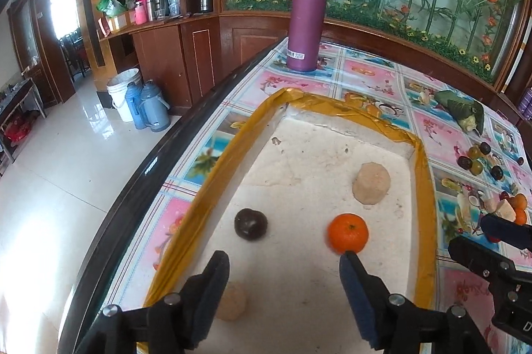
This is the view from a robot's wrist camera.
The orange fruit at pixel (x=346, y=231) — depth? 16.9 centimeters
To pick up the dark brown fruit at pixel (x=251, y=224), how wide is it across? 2.6 centimeters
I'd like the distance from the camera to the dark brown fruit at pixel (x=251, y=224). 17.3 centimeters
